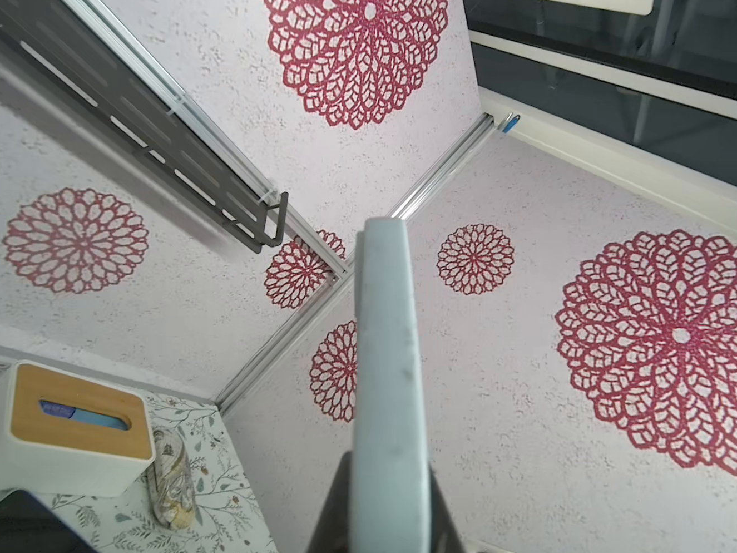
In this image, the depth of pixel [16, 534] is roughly 16 inches.
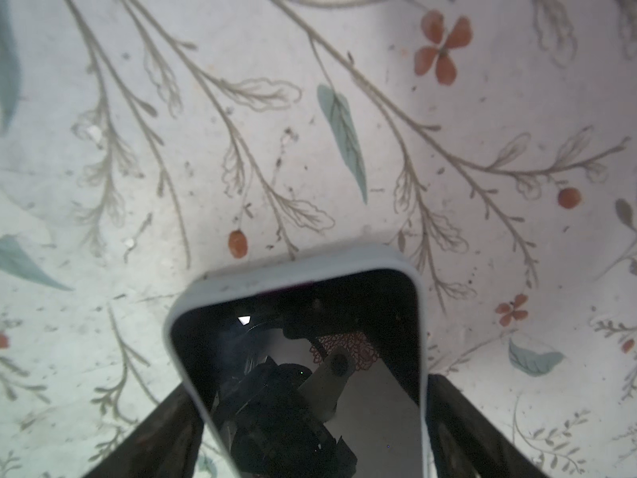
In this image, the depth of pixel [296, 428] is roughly 3 inches.
